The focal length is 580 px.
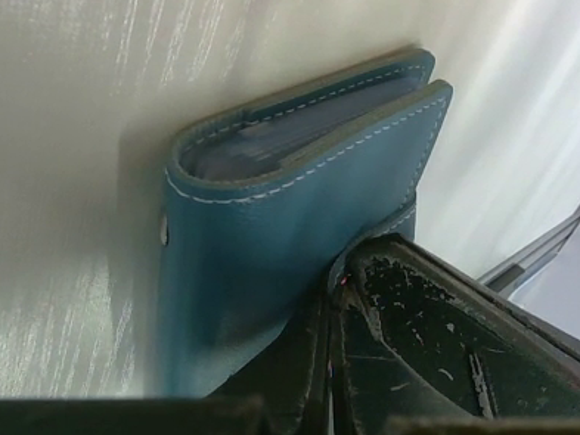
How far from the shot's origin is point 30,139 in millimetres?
73

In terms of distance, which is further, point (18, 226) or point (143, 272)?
point (143, 272)

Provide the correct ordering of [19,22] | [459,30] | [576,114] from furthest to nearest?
[576,114] → [459,30] → [19,22]

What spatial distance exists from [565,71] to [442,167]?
8.5cm

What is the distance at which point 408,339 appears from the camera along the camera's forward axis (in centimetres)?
13.4

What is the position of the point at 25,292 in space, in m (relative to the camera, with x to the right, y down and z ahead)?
(-0.040, 0.011, 0.089)

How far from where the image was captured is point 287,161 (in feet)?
0.318

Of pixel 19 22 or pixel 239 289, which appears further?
pixel 239 289

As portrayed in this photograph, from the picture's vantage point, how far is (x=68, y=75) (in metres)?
0.072

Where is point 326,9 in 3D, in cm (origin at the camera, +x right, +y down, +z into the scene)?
(0.6, -3.4, 9.6)

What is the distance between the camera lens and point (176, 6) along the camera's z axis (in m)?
0.076

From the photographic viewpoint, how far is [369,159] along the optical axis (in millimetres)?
115

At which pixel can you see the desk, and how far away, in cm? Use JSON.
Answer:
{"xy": [24, 50], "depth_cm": 6.6}

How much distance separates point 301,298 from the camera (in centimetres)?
13.3

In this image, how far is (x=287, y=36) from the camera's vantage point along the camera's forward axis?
0.093m

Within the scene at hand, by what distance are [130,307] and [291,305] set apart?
36 mm

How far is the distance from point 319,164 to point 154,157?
28 millimetres

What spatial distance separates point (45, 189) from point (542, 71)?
0.184 m

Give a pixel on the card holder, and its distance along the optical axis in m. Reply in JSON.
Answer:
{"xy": [266, 213], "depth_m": 0.097}
